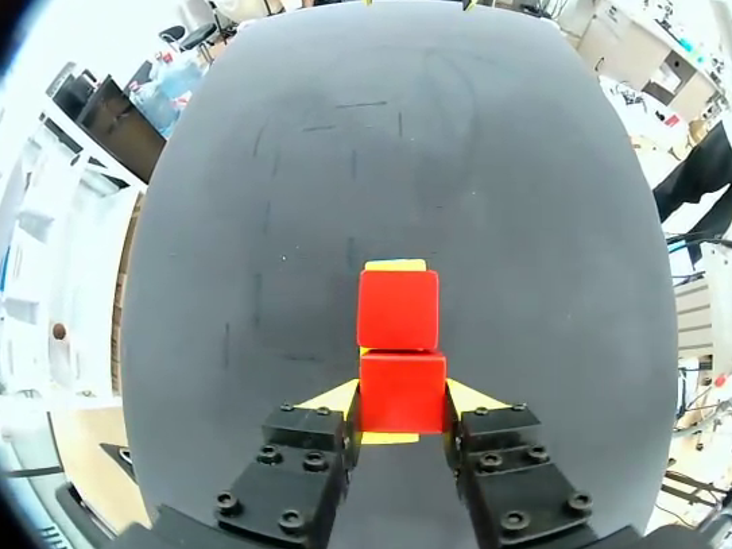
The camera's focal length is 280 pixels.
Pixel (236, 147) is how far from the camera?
291 mm
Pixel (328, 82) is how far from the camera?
303 mm
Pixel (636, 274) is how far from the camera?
201 mm
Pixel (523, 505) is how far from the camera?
41 mm
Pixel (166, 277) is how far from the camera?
259 mm
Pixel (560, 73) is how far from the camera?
280 mm
